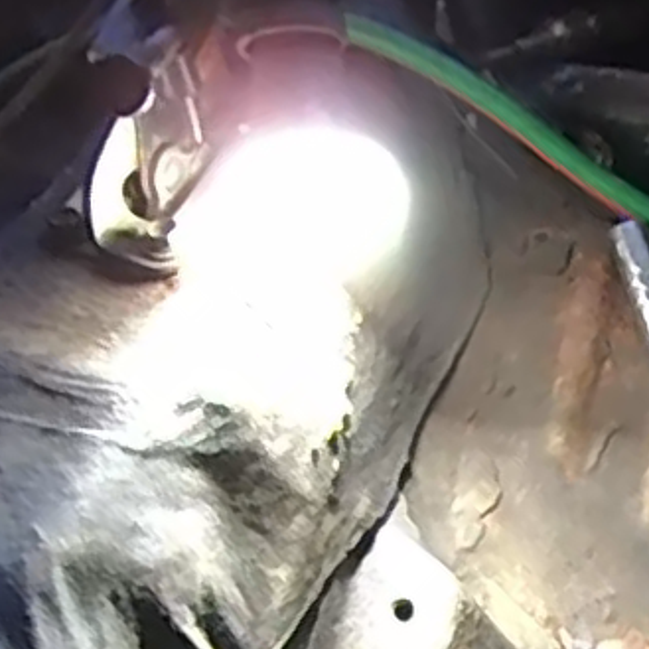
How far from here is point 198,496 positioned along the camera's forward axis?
15.52 inches

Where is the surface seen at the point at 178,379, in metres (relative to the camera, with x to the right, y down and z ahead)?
(-0.049, 0.019, 0.396)

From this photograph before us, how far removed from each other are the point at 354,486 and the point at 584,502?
0.131 metres

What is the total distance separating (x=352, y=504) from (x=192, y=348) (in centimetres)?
11.2

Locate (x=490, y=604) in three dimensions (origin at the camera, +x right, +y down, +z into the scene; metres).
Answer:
(0.076, 0.128, 0.510)

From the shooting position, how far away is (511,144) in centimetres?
62.0

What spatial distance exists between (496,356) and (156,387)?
228mm

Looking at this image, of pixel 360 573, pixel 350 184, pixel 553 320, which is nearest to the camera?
pixel 350 184

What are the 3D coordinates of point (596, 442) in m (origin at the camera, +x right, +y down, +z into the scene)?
(0.134, 0.059, 0.545)

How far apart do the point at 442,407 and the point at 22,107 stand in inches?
9.35

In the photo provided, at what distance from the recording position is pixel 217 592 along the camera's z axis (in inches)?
15.61

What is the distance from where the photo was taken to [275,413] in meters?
0.422

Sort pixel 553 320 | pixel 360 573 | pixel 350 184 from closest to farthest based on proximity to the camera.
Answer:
1. pixel 350 184
2. pixel 360 573
3. pixel 553 320

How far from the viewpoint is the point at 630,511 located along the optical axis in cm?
52.7

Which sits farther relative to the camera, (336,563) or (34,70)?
(34,70)

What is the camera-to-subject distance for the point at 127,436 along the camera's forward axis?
37.4cm

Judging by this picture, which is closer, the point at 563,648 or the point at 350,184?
the point at 350,184

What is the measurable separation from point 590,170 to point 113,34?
0.858ft

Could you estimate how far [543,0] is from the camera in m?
0.738

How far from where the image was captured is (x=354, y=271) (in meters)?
0.474

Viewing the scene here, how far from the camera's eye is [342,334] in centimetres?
46.7

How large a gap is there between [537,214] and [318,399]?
23.2 centimetres
